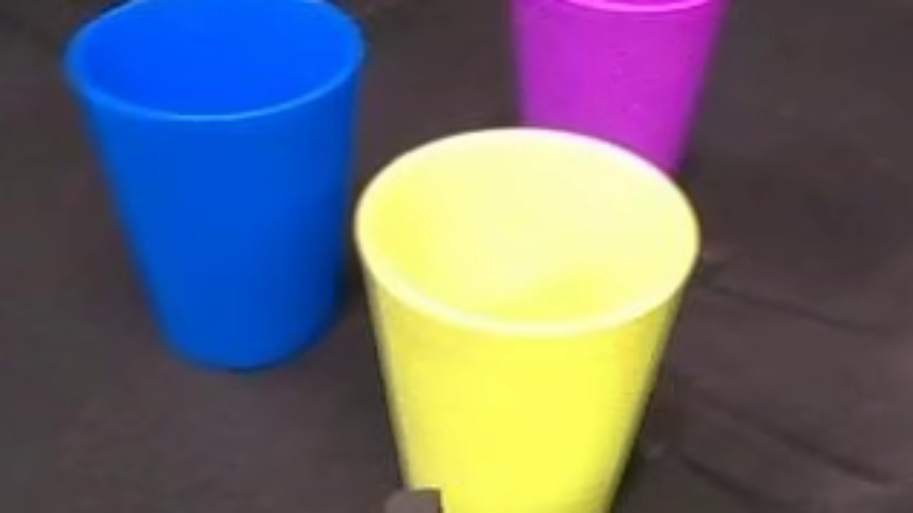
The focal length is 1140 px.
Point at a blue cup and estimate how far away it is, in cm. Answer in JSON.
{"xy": [220, 87], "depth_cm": 29.6}
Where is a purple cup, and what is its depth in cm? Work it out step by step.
Position in the image: (609, 73)
Edges: (512, 0), (707, 59)
Apparent span = √((707 − 512)² + (59 − 0)²) = 204 px
Real span ≈ 5.7 cm
Depth = focal length × real span / apparent span = 1140 × 5.7 / 204 = 31.9 cm
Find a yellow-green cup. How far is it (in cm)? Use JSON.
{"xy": [525, 249], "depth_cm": 24.9}
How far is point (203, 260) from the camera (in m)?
0.262
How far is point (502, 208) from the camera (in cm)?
24.4
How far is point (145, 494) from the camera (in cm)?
25.4
